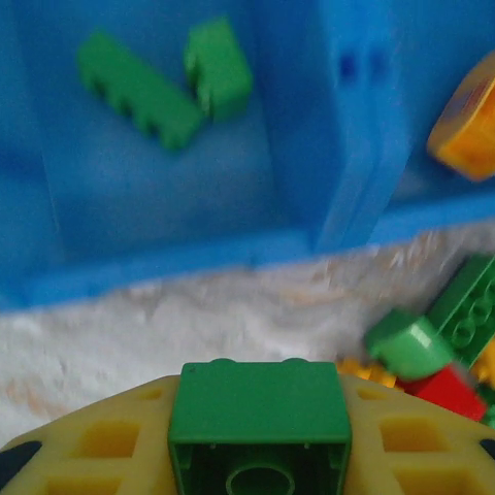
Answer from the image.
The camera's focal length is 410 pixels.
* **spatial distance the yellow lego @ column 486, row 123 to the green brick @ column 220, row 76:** 13.9 cm
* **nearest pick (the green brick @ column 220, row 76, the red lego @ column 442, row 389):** the green brick
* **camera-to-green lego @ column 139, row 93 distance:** 19.9 cm
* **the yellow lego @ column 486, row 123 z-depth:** 20.9 cm
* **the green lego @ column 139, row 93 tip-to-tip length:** 7.0 cm
